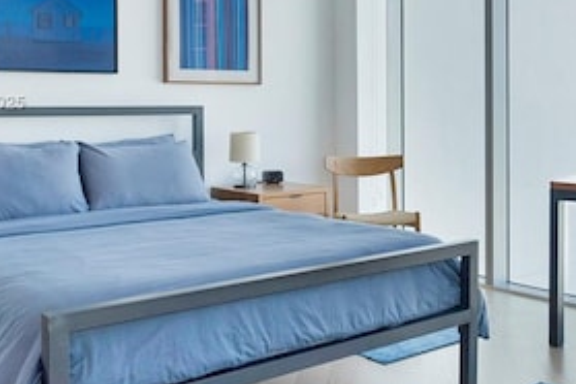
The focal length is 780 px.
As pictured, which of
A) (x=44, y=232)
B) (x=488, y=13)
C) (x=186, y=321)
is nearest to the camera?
(x=186, y=321)

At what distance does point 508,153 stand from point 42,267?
3.01 m

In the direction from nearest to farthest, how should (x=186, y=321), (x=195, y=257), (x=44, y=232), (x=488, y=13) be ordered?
1. (x=186, y=321)
2. (x=195, y=257)
3. (x=44, y=232)
4. (x=488, y=13)

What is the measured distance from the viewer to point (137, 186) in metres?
4.32

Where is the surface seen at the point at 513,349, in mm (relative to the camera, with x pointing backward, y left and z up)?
(-3610, -1046, -734)

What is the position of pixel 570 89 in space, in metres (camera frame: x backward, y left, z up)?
(-4.36, -1.65, 0.59)

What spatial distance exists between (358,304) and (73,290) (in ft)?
3.14

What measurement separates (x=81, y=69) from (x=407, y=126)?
7.28ft

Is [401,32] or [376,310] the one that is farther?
[401,32]

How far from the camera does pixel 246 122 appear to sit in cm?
527

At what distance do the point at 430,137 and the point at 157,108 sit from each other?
184 cm

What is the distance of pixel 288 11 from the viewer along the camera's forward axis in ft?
17.6

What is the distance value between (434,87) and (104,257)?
9.77 ft

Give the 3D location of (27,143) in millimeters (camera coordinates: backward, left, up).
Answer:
(-4451, 1357, 275)

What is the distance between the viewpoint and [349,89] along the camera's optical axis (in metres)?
5.49

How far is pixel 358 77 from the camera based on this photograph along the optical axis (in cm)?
542

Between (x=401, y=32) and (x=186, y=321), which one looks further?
(x=401, y=32)

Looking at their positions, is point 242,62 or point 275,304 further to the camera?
point 242,62

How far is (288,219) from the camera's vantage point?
3804 mm

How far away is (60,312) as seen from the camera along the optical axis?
2.19 meters

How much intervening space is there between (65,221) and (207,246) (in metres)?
0.92

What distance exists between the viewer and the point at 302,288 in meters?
2.67

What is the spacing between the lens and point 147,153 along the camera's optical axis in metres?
4.46
